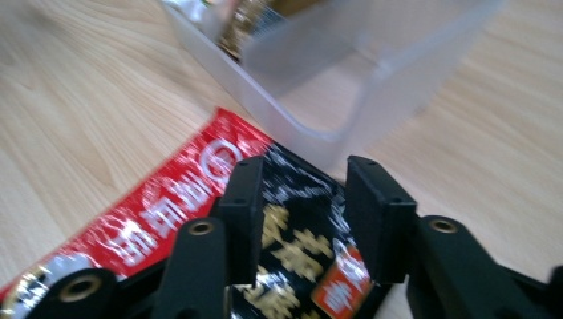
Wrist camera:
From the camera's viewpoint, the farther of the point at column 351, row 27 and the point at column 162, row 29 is the point at column 162, row 29.
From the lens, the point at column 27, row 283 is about 13.8 centimeters away.
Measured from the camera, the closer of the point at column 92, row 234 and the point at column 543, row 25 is the point at column 92, row 234.
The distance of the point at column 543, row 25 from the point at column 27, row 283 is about 45.1 centimeters.
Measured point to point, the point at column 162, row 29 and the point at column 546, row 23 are 38.7 centimeters apart.
